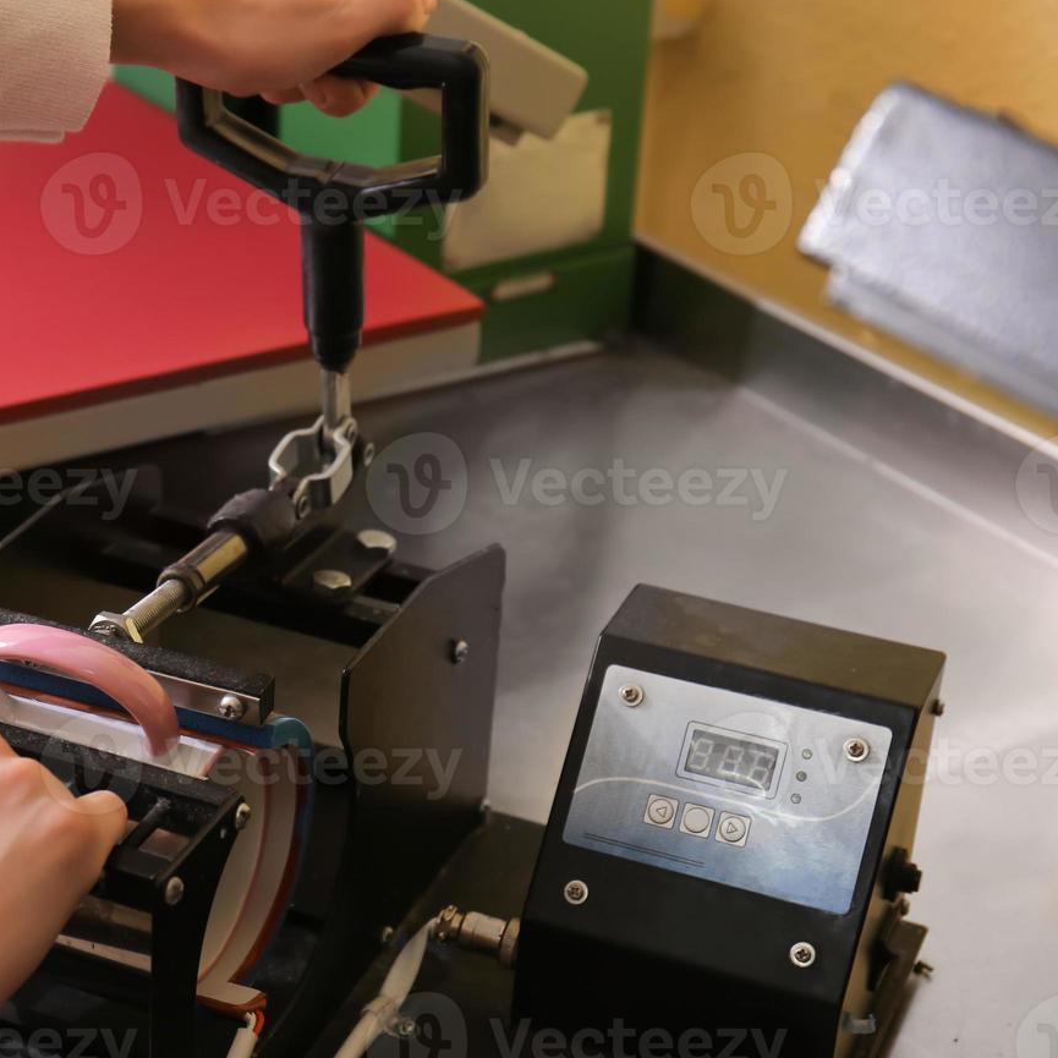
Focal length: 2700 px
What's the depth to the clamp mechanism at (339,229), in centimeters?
Roughly 105.7 centimeters.
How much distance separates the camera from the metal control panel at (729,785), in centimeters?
The camera is 93.7 centimeters from the metal control panel at (729,785).
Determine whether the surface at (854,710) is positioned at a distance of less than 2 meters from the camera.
yes
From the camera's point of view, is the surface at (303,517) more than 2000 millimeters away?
no
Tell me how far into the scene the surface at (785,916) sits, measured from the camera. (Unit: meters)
Its depth is about 0.918 meters.
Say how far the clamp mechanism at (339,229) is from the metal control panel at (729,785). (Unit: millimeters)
My estimate is 271 millimeters.
